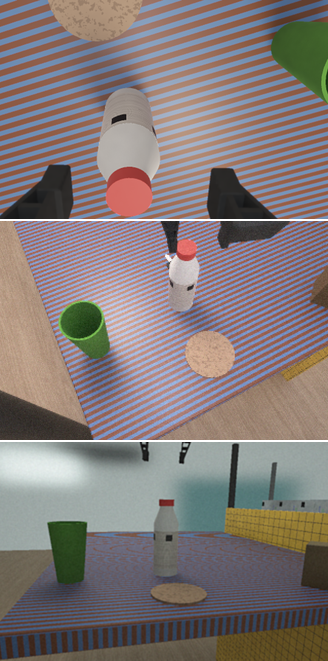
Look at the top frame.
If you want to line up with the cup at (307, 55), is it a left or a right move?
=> right
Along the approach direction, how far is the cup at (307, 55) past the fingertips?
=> 0.143 m
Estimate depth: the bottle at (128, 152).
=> 0.218 m
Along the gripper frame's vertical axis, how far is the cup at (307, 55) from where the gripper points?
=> 0.020 m up
